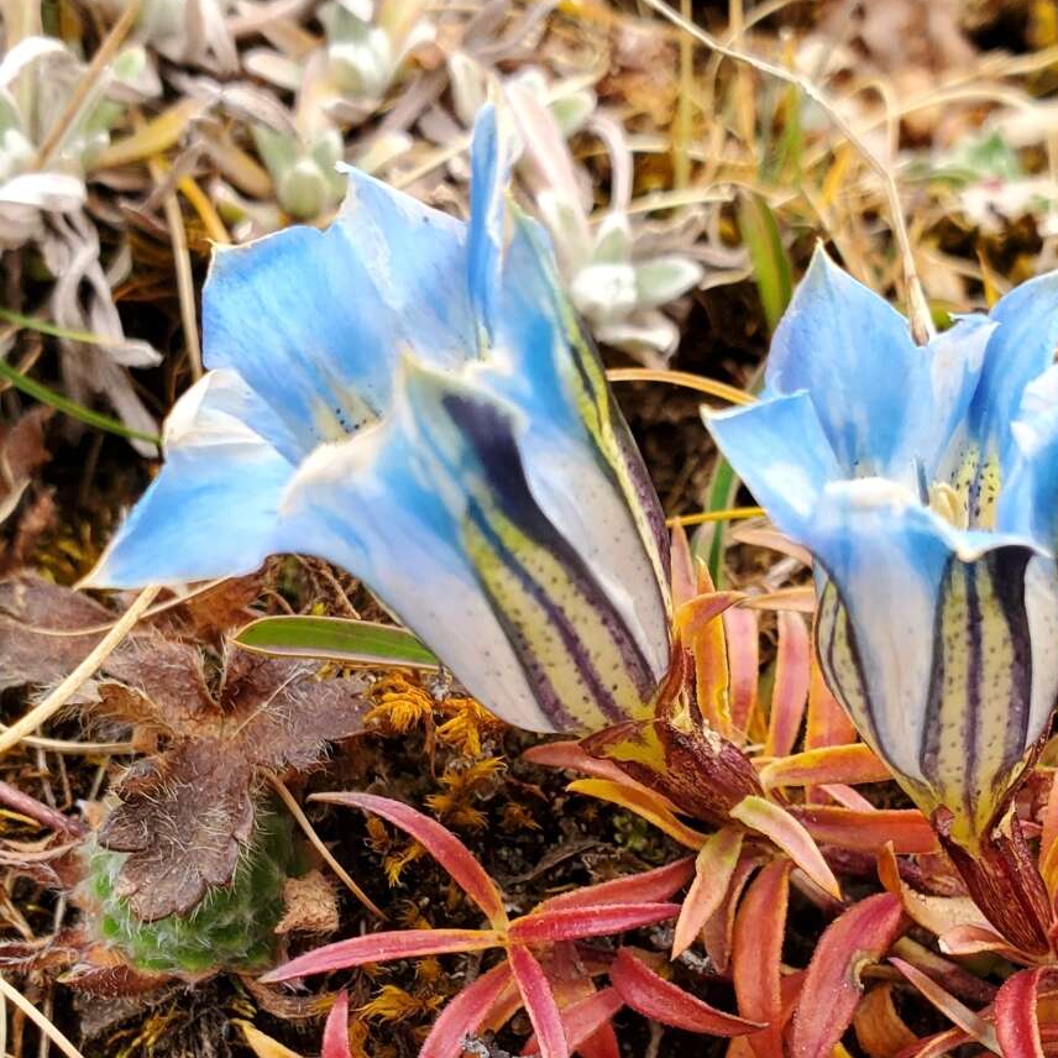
Please identify which of the trumpet-shaped blue flower seen at (422,451) and the moss clump is nearest the camera. the trumpet-shaped blue flower
Who is nearer to the camera, the surface at (246,758) or the surface at (612,30)? the surface at (246,758)
So how far away from us is the surface at (973,409) in this picture? A rough figure will do. about 0.21 m
Compute the depth of the surface at (472,1036) in camera coordinates. A rough figure will do. about 0.24 m
how far is it the surface at (612,30) to the trumpet-shaped blue flower seen at (422,451)
A rough figure will do. about 0.16 m
